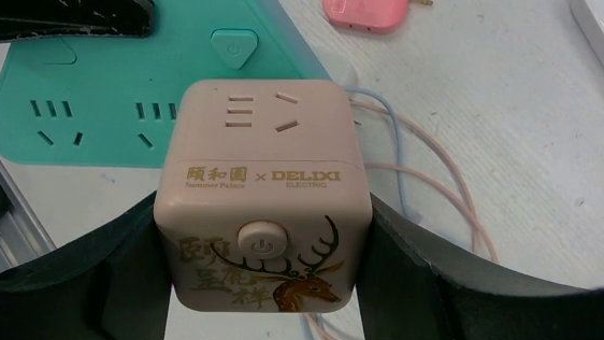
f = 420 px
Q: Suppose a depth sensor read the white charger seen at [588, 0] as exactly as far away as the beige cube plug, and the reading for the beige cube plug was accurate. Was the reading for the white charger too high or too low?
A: Too low.
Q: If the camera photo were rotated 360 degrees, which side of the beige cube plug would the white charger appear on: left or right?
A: Right.
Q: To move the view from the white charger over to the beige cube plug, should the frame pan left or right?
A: Left.
